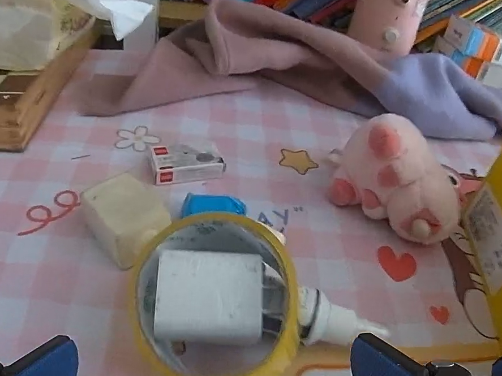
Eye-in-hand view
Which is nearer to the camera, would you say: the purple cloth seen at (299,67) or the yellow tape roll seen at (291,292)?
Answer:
yellow tape roll
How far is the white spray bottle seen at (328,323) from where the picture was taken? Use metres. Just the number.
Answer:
0.229
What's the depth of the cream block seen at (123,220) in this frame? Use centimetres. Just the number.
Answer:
25.2
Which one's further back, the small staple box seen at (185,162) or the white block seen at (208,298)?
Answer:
small staple box
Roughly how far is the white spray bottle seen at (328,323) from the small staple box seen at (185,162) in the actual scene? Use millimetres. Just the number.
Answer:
163
